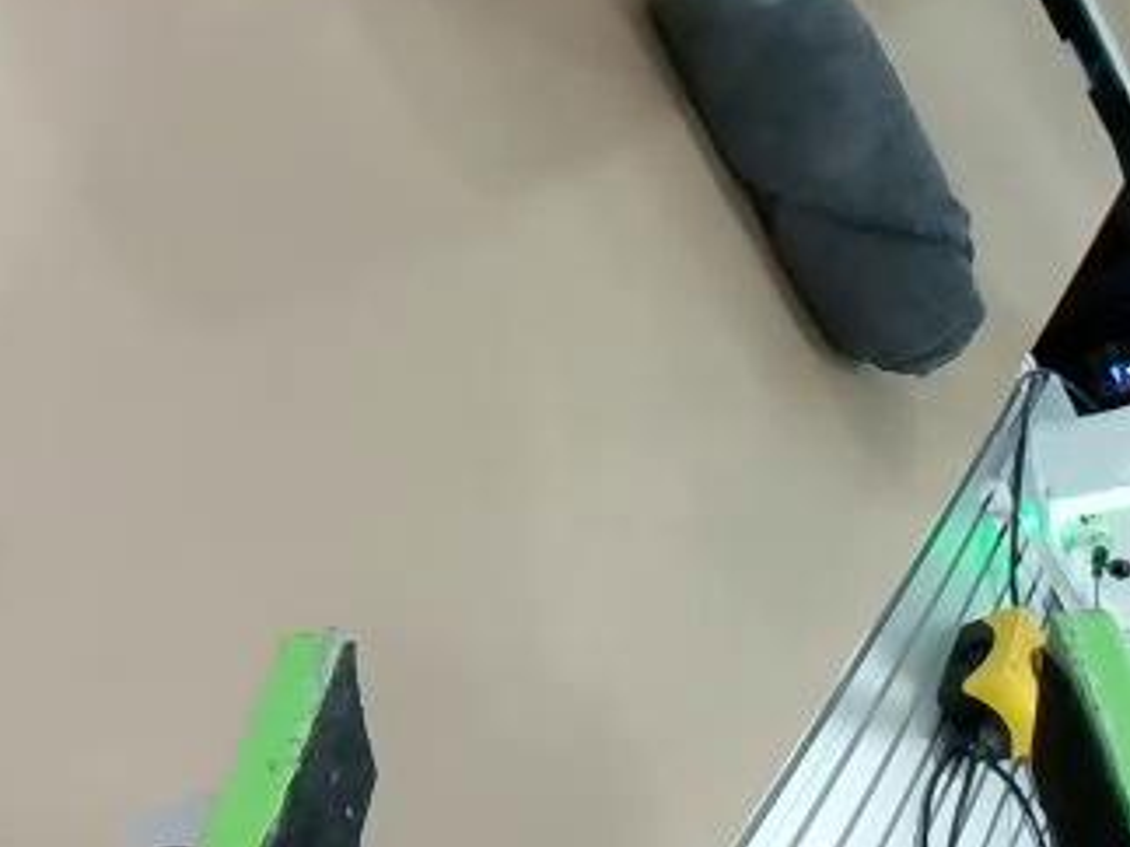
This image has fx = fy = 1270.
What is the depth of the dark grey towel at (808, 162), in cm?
55.1
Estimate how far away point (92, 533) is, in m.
0.264
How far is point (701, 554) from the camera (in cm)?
44.1
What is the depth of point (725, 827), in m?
0.397
